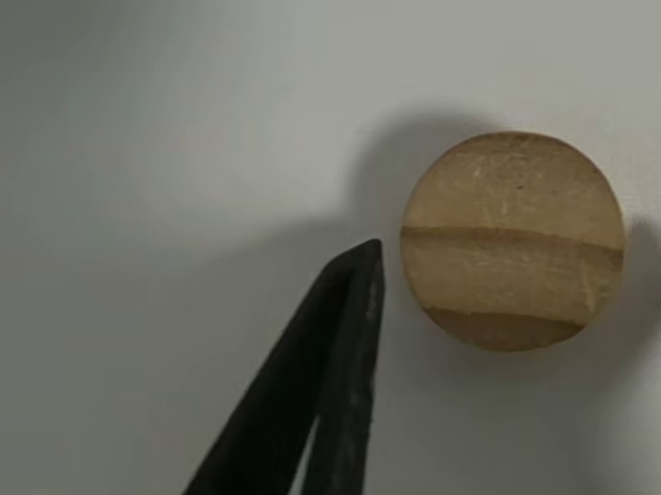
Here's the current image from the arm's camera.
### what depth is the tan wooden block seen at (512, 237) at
12 centimeters

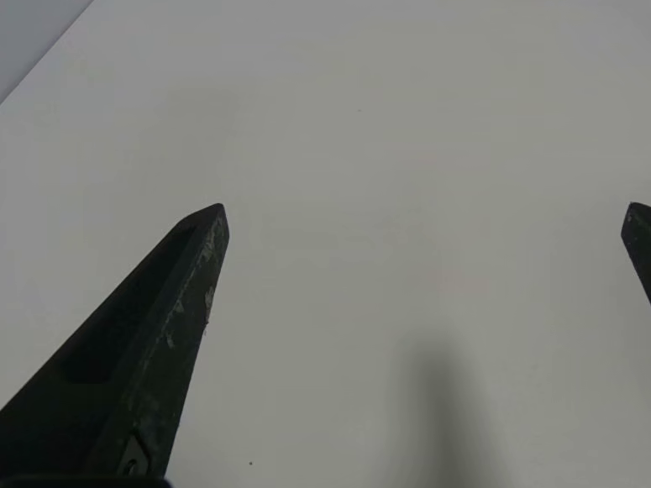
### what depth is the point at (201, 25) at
42 centimeters

